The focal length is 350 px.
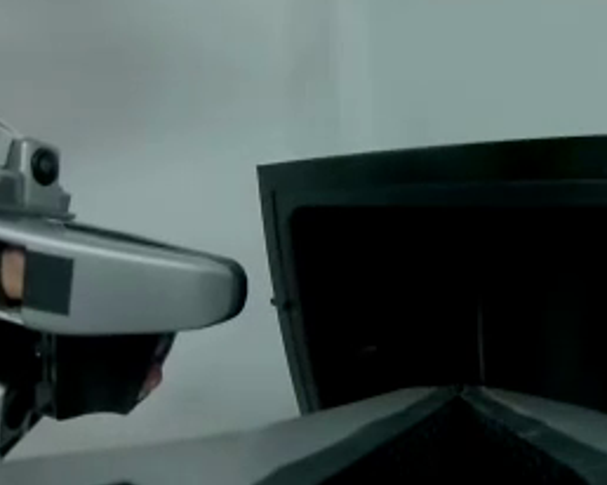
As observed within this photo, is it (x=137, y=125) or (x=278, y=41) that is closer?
(x=137, y=125)

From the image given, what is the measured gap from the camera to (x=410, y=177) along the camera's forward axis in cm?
19.3

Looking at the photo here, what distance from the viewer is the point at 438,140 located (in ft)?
1.752

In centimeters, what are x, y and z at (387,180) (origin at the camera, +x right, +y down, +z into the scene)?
(4.7, -3.7, 20.6)

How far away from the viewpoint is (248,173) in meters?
0.674

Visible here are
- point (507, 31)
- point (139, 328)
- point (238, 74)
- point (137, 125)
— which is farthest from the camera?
point (238, 74)

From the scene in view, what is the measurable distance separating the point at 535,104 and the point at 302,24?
1.534ft

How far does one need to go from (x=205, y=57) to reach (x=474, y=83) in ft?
1.483

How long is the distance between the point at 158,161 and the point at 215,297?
0.507 metres

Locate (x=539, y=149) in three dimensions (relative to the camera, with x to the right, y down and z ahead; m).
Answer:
(0.105, -0.044, 0.133)

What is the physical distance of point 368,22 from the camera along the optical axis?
1.935ft

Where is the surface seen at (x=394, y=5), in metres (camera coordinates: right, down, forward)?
(0.127, -0.416, 0.542)

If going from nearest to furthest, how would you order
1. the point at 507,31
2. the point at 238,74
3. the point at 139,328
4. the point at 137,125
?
1. the point at 139,328
2. the point at 507,31
3. the point at 137,125
4. the point at 238,74

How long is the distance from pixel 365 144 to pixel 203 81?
30.1cm

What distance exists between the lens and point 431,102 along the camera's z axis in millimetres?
529

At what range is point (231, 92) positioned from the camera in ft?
2.092

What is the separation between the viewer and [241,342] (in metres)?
0.685

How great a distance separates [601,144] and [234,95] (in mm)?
627

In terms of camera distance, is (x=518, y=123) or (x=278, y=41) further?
(x=278, y=41)

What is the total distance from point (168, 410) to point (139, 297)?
56.6 centimetres

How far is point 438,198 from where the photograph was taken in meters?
0.182

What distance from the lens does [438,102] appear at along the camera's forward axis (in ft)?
1.705
